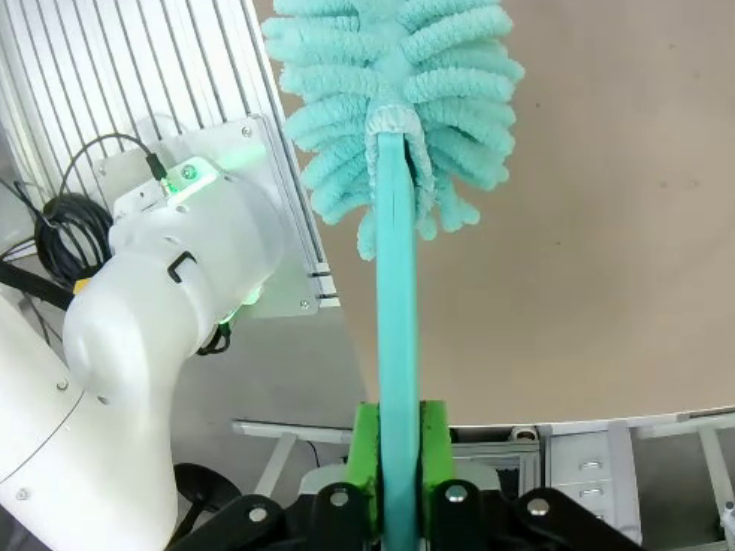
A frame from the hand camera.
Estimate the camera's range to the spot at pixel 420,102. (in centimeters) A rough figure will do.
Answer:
~13 centimeters
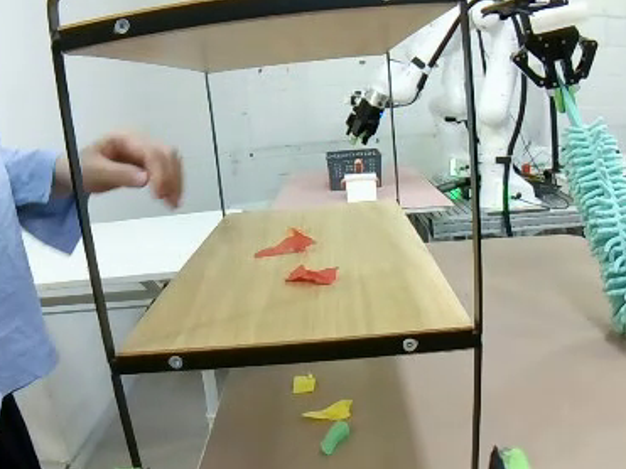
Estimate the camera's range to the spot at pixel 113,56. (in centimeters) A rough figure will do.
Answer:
~33 centimeters
